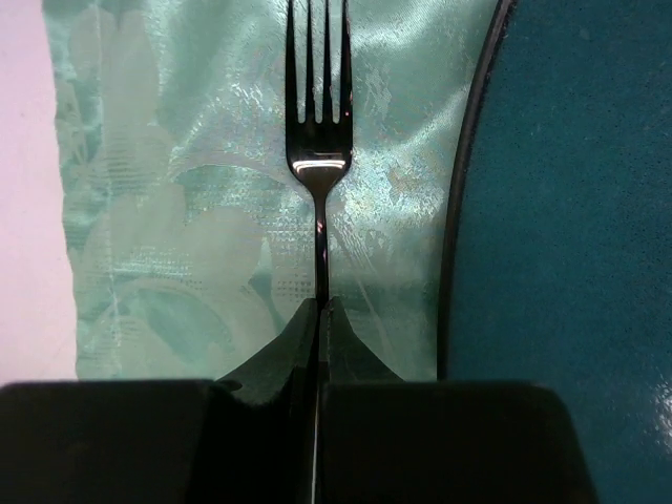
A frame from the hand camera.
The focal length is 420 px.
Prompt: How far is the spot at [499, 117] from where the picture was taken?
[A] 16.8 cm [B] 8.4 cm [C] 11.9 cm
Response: C

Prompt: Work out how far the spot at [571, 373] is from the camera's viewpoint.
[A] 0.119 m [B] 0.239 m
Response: A

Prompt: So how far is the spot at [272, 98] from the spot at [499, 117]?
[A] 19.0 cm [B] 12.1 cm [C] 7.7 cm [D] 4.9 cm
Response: C

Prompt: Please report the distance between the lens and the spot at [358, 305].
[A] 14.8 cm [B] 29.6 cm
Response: A

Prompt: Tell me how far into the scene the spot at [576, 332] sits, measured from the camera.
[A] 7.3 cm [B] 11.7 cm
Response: B

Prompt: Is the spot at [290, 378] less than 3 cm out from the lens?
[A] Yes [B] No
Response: B

